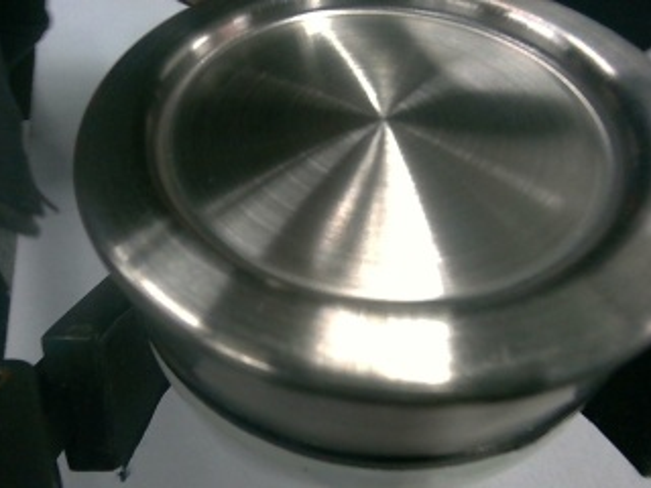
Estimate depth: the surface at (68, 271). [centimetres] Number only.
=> 19.2
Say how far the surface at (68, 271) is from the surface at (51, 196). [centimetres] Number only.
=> 5.3
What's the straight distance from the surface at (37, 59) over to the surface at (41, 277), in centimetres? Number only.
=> 18.9
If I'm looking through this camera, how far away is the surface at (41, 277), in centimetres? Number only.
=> 19.0
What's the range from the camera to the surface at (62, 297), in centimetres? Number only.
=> 18.4
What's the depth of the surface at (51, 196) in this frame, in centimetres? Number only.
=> 22.0
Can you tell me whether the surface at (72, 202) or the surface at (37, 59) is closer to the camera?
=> surface at (72, 202)
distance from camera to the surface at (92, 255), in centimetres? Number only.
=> 19.8
